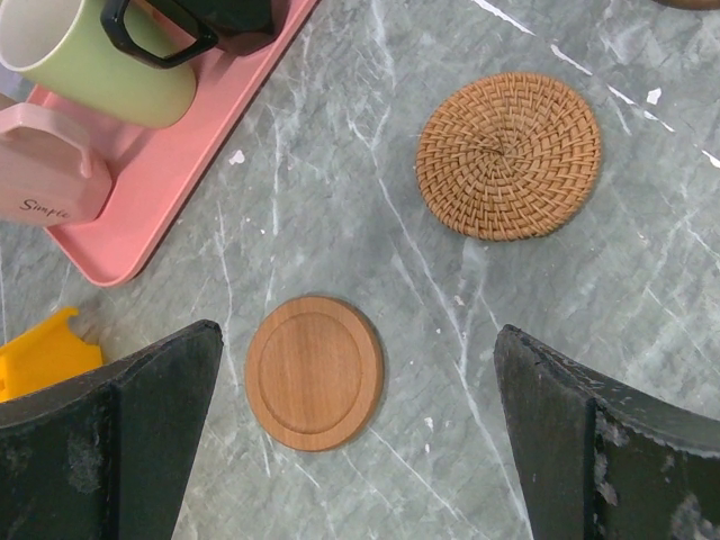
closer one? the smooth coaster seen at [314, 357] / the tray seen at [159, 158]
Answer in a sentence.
The smooth coaster is closest.

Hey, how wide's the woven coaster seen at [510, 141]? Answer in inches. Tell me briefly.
roughly 3.9 inches

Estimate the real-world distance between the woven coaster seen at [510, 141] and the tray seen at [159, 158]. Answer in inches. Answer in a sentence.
It comes to 10.3 inches.

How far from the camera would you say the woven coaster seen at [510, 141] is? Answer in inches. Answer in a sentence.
The camera is 10.4 inches from the woven coaster seen at [510, 141].

